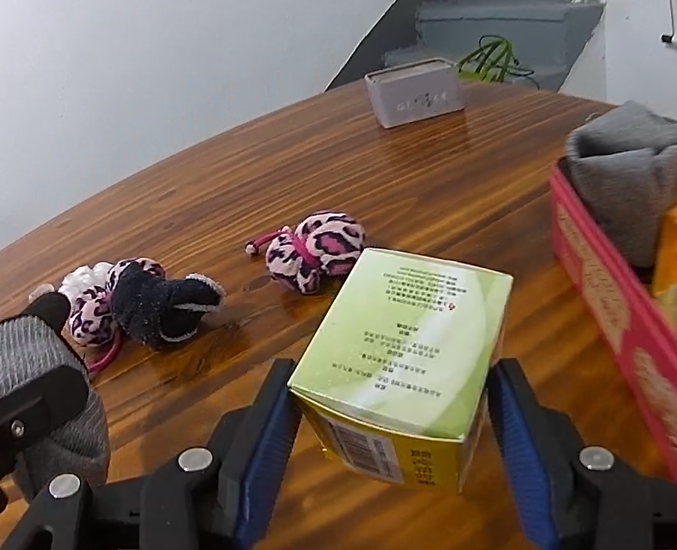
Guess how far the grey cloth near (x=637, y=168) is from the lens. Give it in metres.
Around 0.153 metres

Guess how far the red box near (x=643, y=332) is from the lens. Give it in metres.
Around 0.147 metres

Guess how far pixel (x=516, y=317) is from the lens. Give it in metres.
Around 0.233 metres

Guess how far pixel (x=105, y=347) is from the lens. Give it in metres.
Around 0.323 metres

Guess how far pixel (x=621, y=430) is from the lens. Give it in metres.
Around 0.159 metres

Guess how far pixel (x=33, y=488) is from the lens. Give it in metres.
Around 0.126 metres

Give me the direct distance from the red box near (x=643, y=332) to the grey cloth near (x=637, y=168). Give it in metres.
Around 0.066 metres

